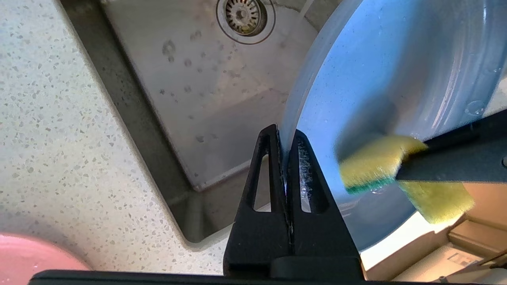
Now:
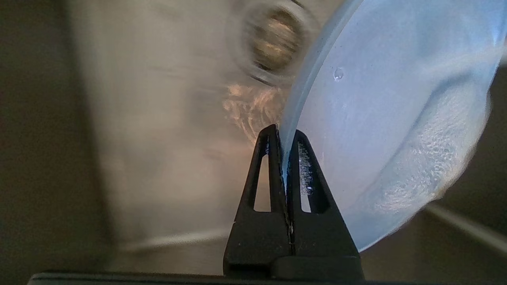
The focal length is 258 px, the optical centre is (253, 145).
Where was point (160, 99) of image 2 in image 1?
[185, 78]
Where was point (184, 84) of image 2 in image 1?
[197, 63]
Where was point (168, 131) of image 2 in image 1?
[198, 97]
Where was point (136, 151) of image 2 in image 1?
[181, 117]
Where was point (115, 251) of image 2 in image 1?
[191, 192]
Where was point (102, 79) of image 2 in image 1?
[146, 76]
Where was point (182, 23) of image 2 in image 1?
[183, 25]
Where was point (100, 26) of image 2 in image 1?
[135, 43]
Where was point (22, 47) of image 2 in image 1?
[104, 58]
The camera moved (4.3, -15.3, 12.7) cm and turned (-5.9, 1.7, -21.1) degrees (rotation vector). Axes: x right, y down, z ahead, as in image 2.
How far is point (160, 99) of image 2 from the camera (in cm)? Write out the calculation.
Same point in image 1: (185, 78)
Lens distortion: small
Corrected for the turn = (185, 78) rotated by (5.9, -1.7, 21.1) degrees = (209, 26)
Disparity in y = 26 − 99 = -73 px
Pixels from centre = 26 − 145 = -119 px
Depth = (focal length × move down − pixels from centre × move ahead) / disparity = (258 × (-15.3) − (-119) × 12.7) / (-73) = (-3947.4 − (-1511.3)) / (-73) = -2436.1 / (-73) = 33.4 cm
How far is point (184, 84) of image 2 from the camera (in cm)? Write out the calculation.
Same point in image 1: (197, 63)
Lens distortion: small
Corrected for the turn = (197, 63) rotated by (5.9, -1.7, 21.1) degrees = (227, 16)
Disparity in y = 16 − 84 = -68 px
Pixels from centre = 16 − 145 = -129 px
Depth = (focal length × move down − pixels from centre × move ahead) / disparity = (258 × (-15.3) − (-129) × 12.7) / (-68) = (-3947.4 − (-1638.3)) / (-68) = -2309.1 / (-68) = 34.0 cm
